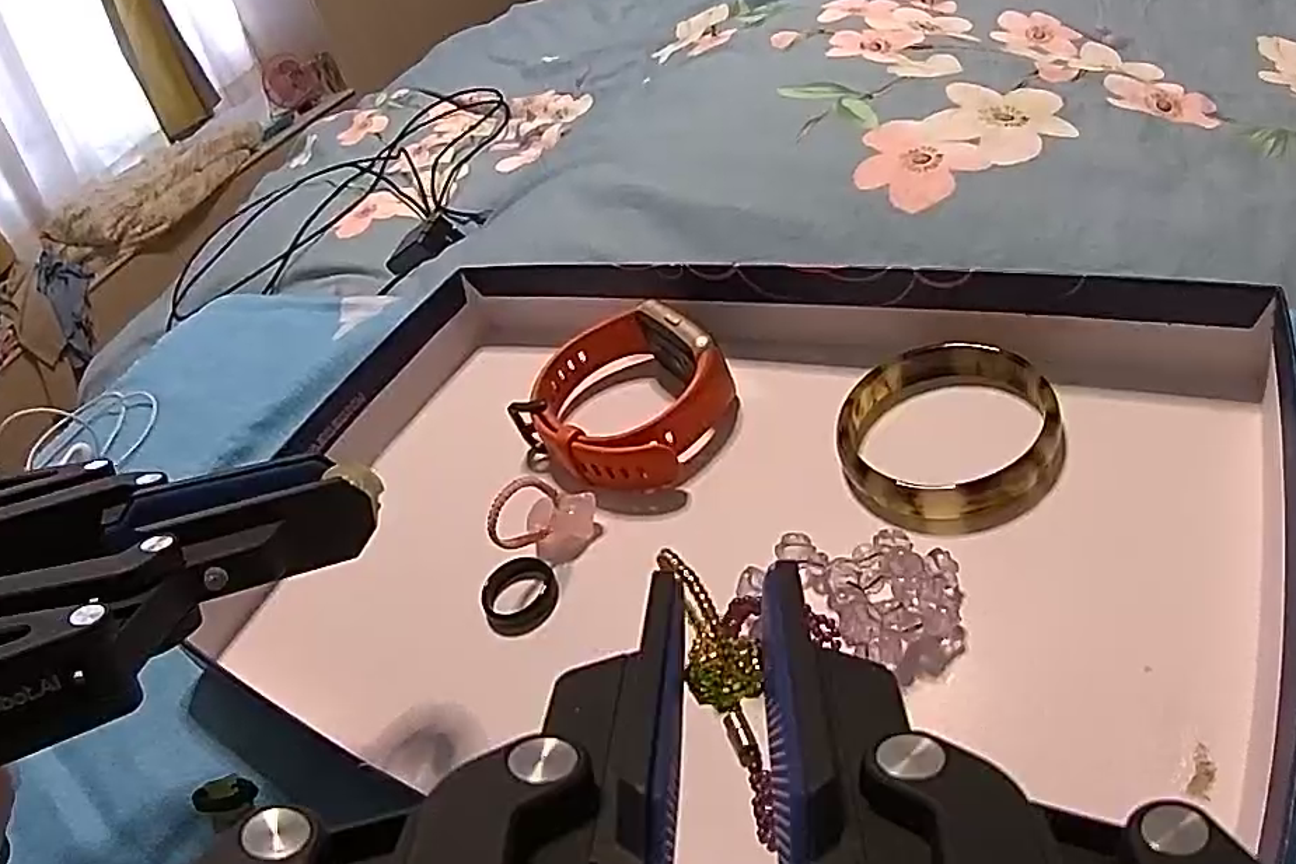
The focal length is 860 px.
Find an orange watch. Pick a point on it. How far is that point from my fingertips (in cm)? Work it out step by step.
Where the fingertips would meet: at (723, 623), depth ≈ 12.9 cm
Orange watch: at (645, 455), depth ≈ 24.3 cm
Forward = object depth - fingertip depth = 24.3 - 12.9 = 11.4 cm
Right of the fingertips ≈ -2.1 cm
Down from the fingertips ≈ -1.7 cm
Distance = sqrt(forward^2 + right^2 + down^2) = sqrt(11.4^2 + (-2.1)^2 + (-1.7)^2) = 11.7 cm
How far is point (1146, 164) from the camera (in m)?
0.437
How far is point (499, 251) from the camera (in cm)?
56.4
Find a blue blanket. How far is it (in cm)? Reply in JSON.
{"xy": [1128, 32], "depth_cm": 65.4}
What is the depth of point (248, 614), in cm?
25.8
